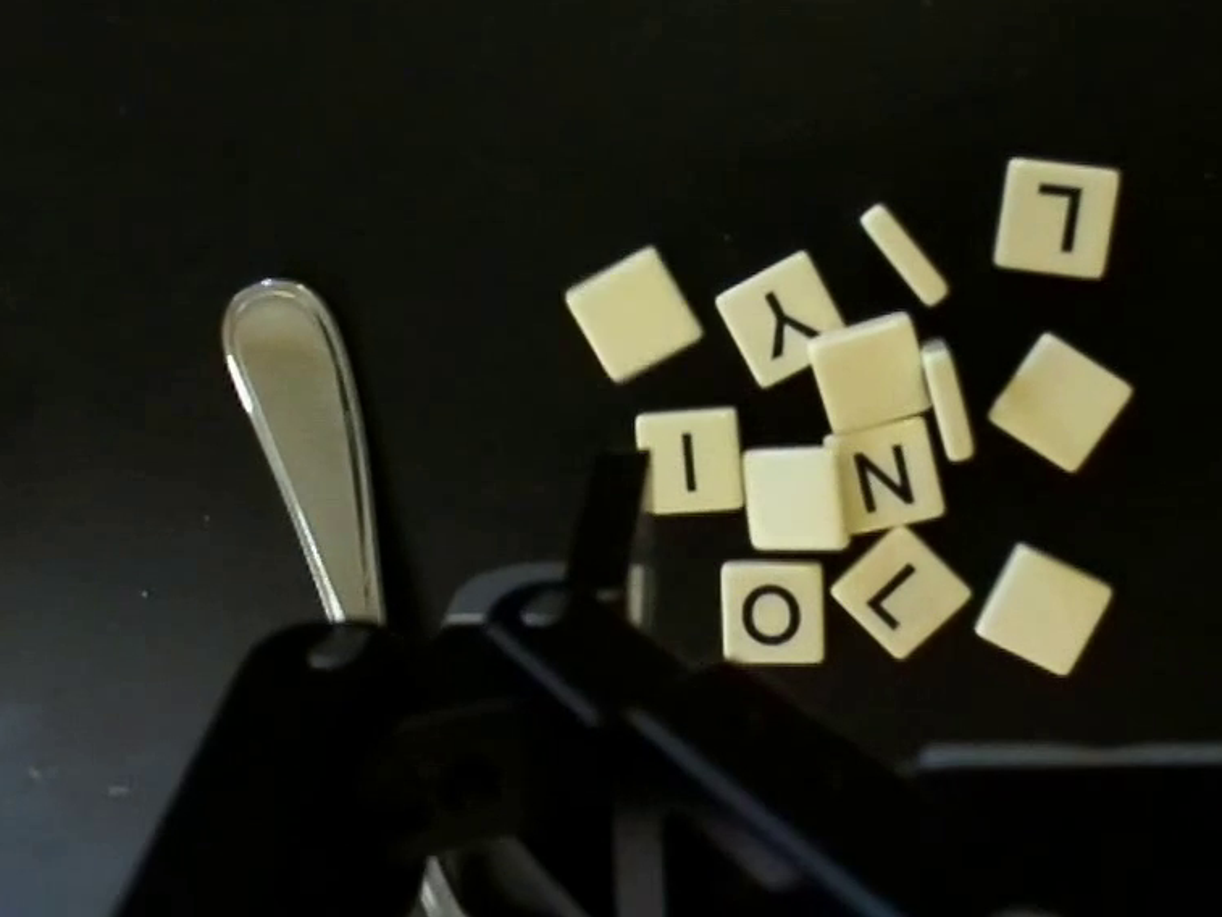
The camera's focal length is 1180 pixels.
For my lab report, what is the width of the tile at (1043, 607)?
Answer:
The tile at (1043, 607): about 0.02 metres.
